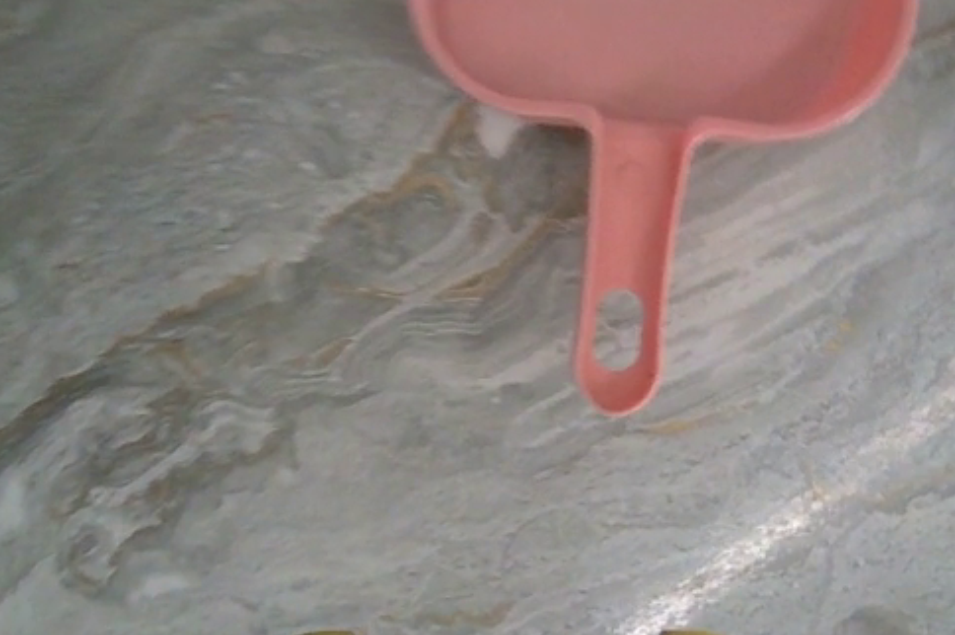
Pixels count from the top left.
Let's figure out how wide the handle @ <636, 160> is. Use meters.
0.022 m
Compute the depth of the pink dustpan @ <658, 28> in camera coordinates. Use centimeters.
23.5 cm
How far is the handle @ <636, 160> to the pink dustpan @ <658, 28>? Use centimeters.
5.0 cm
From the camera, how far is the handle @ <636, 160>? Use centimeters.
21.8 cm
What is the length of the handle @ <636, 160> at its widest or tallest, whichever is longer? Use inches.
3.2 in
